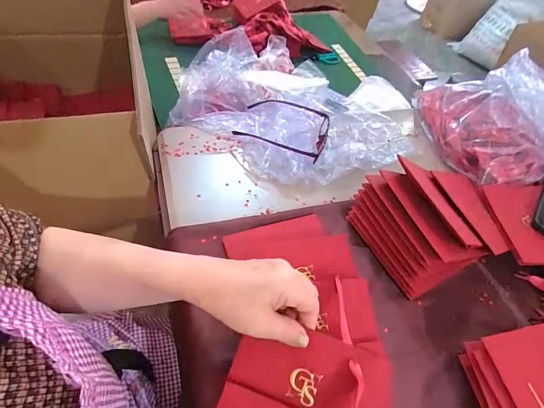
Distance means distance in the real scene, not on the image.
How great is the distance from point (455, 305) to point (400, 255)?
0.098m

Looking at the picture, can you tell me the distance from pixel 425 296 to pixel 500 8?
264.1 centimetres

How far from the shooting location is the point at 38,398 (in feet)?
0.710

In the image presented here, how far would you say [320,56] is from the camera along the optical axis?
1.240 m

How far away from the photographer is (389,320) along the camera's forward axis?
39.7 cm

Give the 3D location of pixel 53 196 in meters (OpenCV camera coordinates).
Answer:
(-0.334, -0.012, 0.498)

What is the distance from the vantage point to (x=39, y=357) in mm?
231

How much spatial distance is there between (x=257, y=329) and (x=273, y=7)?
1.206 metres

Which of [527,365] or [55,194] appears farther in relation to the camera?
[55,194]

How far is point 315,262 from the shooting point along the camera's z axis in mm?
419

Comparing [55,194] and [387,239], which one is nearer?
[387,239]

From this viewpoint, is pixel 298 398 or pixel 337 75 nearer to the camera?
pixel 298 398

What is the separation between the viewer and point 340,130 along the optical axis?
600 millimetres

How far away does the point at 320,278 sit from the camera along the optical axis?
40.2 cm

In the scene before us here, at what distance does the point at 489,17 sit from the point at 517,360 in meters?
2.706

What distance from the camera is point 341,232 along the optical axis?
0.463 m

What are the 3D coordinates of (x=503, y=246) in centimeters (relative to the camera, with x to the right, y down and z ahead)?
(31.4, 5.8, 43.8)

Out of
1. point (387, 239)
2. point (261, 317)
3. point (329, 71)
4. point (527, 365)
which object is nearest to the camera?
point (261, 317)

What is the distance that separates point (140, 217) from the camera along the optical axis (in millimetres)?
560

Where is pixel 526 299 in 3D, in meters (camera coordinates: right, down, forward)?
(0.364, 0.136, 0.463)

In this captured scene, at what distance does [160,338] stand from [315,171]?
0.370 meters

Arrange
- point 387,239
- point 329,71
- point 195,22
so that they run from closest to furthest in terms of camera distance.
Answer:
point 387,239
point 195,22
point 329,71

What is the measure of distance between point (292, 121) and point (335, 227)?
7.13 inches
